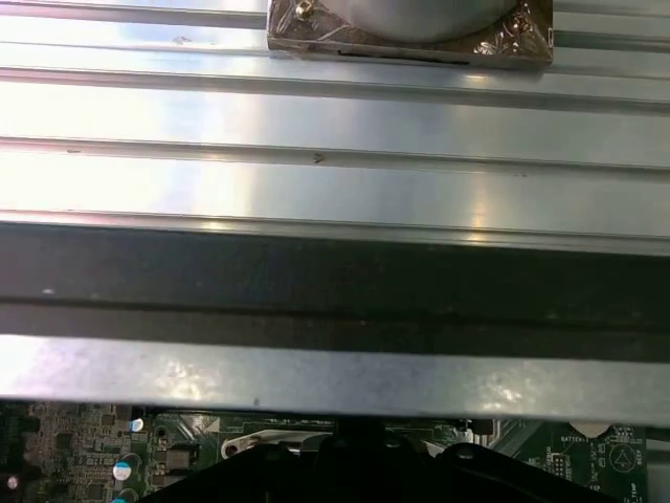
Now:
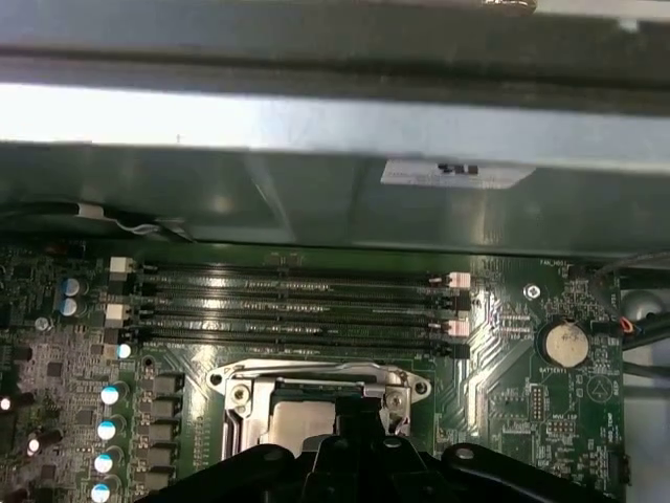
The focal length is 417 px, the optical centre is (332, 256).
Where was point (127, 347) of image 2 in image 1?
[139, 421]
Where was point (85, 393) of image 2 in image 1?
[95, 466]
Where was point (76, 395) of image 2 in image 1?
[87, 468]
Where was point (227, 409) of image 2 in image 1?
hidden
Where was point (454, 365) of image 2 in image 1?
[475, 434]
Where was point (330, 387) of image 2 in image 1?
hidden
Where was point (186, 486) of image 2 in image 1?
on the gripper
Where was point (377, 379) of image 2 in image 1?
hidden
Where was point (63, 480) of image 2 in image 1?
out of view
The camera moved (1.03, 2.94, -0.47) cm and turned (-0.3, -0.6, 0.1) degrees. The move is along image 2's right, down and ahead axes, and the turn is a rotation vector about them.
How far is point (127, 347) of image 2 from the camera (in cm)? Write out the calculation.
In image 1: (139, 421)
Lens distortion: small
Corrected for the turn = (139, 421) rotated by (0.3, 0.6, -0.1) degrees = (145, 418)
Shift in y = 418 - 347 = 71 px
Pixels from centre = 418 - 256 = 162 px
Depth = (focal length * move down - pixels from centre * move ahead) / shift = (417 * 2.94 - 162 * (-0.47)) / 71 = (1225.98 - (-76.14)) / 71 = 1302.12 / 71 = 18.3 cm
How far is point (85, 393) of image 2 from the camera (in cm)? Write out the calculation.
In image 1: (95, 466)
Lens distortion: small
Corrected for the turn = (95, 466) rotated by (0.3, 0.6, -0.1) degrees = (102, 462)
Shift in y = 462 - 393 = 69 px
Pixels from centre = 462 - 256 = 206 px
Depth = (focal length * move down - pixels from centre * move ahead) / shift = (417 * 2.94 - 206 * (-0.47)) / 69 = (1225.98 - (-96.82)) / 69 = 1322.8 / 69 = 19.2 cm
